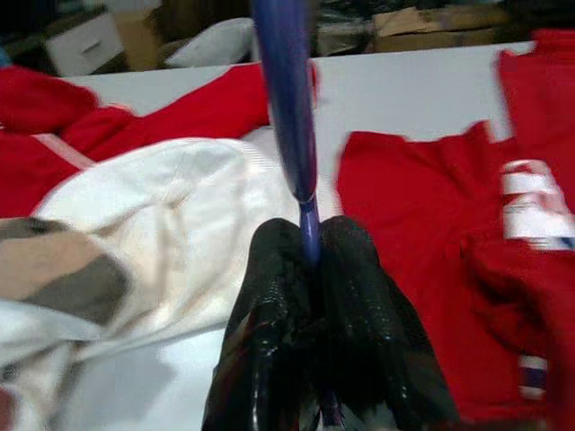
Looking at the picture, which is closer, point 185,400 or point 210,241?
point 185,400

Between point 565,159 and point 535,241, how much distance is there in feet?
0.41

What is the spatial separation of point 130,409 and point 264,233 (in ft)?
0.54

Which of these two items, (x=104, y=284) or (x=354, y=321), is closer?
(x=354, y=321)

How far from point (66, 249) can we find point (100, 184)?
9.7cm

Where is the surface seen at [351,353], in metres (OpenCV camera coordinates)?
(0.010, 0.023, 0.058)

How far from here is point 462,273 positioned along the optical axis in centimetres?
23.3

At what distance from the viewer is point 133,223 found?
0.826ft

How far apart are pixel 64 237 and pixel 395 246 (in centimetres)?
20.9

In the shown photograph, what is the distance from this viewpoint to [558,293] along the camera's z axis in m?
0.18

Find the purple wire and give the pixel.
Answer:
[285,107]

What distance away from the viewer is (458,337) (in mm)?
202

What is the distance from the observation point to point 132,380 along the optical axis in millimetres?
202

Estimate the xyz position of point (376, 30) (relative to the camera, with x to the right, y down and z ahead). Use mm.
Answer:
(293, -590, 1176)

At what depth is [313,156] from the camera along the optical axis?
67 mm

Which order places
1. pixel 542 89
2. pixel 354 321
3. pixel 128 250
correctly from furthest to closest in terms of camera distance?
1. pixel 542 89
2. pixel 128 250
3. pixel 354 321

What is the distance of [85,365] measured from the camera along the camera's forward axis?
0.21m

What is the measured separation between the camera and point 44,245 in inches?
7.63
